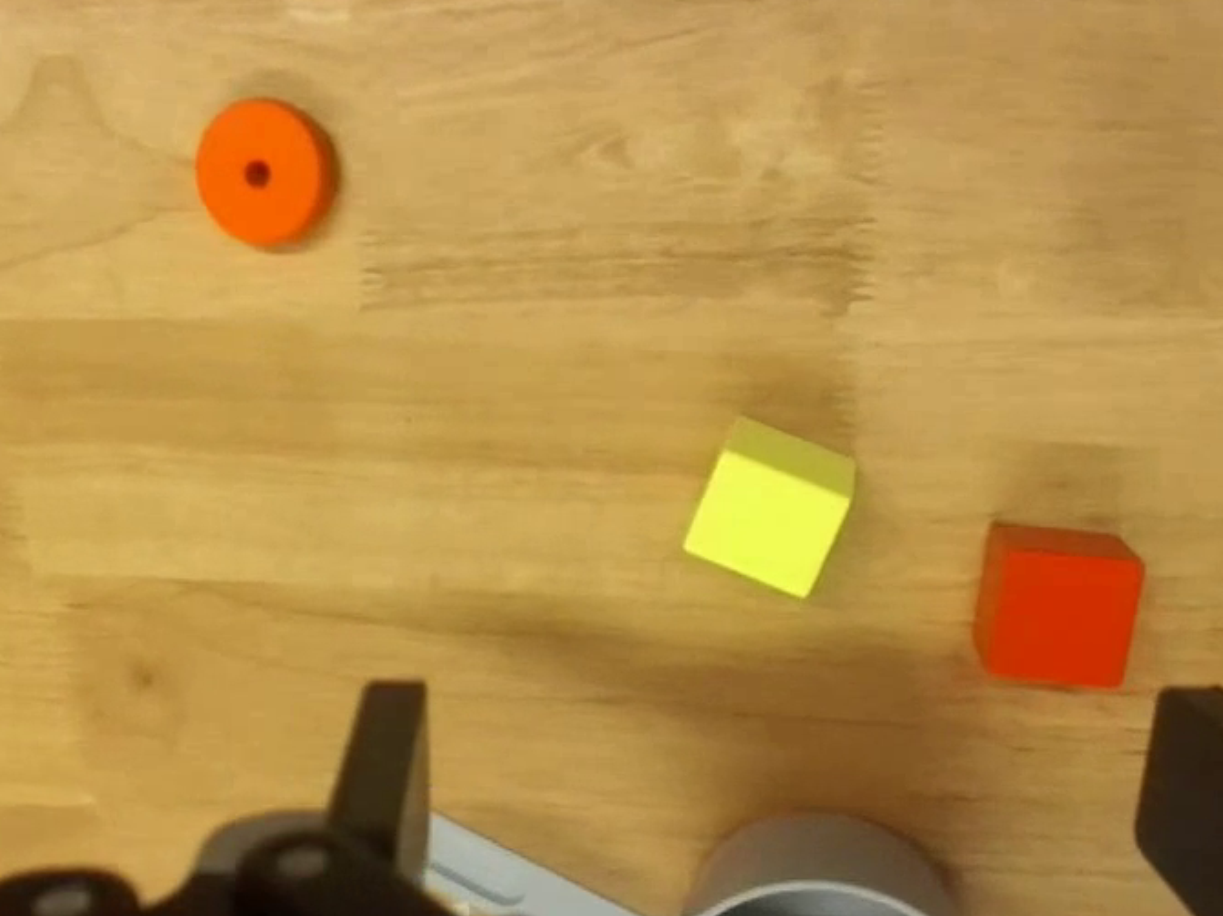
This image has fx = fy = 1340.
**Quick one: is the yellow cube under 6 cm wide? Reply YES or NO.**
YES

